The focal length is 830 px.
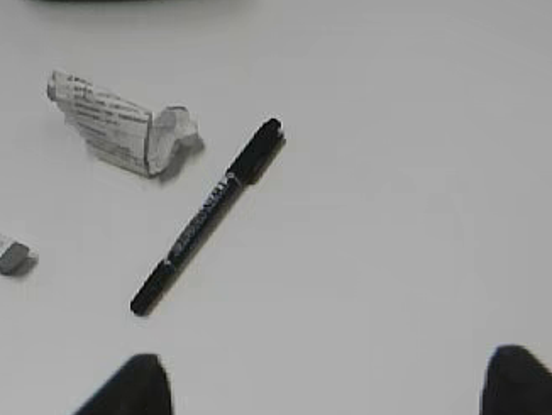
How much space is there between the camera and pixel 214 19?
53.4 centimetres

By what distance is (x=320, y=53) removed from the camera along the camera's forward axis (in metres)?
0.511

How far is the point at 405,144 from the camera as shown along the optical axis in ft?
1.509

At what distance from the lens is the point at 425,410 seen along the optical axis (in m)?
0.356

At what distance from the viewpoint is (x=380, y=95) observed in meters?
0.486

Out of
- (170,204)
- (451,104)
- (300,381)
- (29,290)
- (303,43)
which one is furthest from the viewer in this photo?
(303,43)

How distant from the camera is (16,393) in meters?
0.371

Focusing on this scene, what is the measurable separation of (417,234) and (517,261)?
0.052 metres

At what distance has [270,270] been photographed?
40.8 centimetres

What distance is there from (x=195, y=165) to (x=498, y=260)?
6.64 inches

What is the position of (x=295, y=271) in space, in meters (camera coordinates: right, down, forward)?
(0.010, 0.032, 0.407)

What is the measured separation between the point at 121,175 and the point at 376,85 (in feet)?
0.515

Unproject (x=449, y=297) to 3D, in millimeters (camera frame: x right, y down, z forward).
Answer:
(83, 43, 394)

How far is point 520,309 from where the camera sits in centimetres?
38.7

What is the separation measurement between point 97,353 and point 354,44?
249 mm

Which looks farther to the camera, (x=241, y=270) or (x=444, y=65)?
(x=444, y=65)

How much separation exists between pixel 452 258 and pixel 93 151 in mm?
201

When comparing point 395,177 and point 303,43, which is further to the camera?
point 303,43

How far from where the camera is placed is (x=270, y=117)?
47.7cm

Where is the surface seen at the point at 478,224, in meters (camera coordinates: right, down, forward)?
(0.104, 0.009, 0.421)

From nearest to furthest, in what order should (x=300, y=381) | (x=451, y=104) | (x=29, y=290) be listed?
(x=300, y=381) → (x=29, y=290) → (x=451, y=104)

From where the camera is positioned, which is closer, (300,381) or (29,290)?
(300,381)

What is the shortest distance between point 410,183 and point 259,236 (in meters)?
0.087
